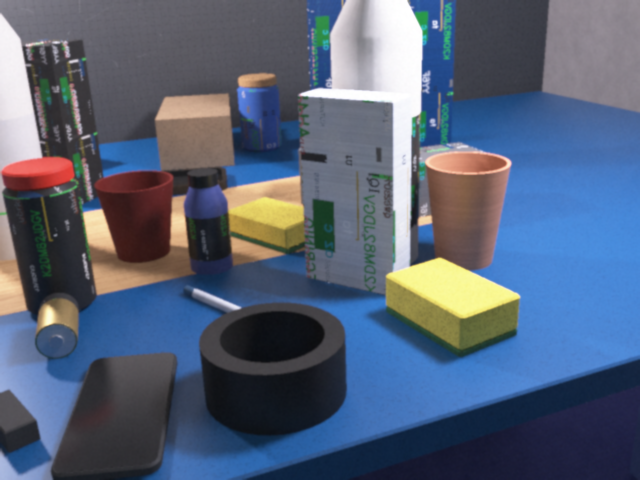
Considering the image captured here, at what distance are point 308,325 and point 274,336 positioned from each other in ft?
0.105

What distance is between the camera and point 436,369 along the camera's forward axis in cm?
54.5

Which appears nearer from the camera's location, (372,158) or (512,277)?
(372,158)

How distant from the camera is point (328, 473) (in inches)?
18.30

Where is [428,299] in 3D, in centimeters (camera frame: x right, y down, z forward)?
(8.9, 4.9, 57.7)

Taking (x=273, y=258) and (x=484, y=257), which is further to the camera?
(x=273, y=258)

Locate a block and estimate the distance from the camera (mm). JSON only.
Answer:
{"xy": [16, 423], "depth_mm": 470}

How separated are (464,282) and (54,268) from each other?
0.362 metres

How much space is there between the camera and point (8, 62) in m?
0.731

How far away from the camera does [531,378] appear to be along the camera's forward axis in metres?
0.529

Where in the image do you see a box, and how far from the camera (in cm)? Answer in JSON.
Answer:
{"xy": [356, 185], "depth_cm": 64.5}

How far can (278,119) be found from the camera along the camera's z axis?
1.198 meters

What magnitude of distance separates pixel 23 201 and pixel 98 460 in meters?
0.259

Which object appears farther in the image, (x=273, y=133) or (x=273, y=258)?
(x=273, y=133)

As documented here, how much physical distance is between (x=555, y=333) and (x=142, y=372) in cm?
33.9

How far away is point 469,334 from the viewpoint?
55.5 cm

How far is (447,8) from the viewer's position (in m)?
0.987

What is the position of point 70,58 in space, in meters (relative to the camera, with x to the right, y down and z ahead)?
(-0.326, -0.237, 0.916)

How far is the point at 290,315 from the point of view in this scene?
1.777 ft
